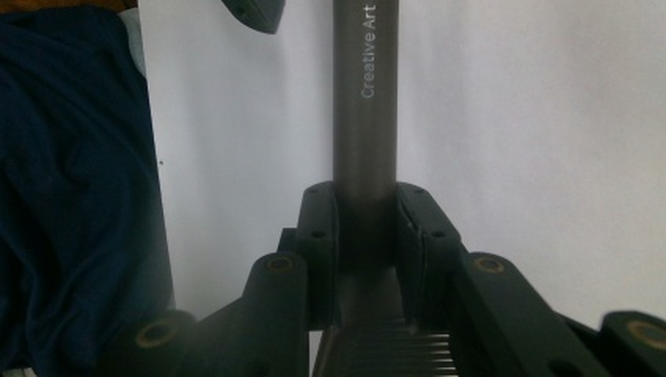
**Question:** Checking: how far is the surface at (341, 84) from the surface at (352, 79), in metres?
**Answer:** 0.003

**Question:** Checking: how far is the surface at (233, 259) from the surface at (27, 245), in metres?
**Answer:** 0.174

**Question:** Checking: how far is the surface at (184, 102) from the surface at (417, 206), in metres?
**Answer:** 0.130

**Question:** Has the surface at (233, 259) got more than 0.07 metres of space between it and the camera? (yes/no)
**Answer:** Yes.

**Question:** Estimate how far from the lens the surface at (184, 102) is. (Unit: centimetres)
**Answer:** 16.4

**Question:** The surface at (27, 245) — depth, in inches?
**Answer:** 9.1

